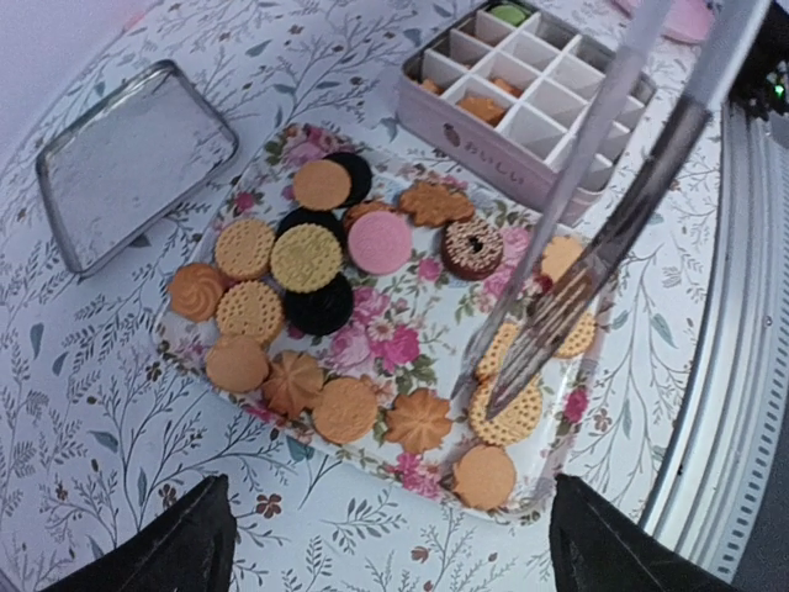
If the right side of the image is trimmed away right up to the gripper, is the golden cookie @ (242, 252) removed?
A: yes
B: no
B
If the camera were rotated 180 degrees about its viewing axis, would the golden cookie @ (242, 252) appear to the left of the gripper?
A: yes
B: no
B
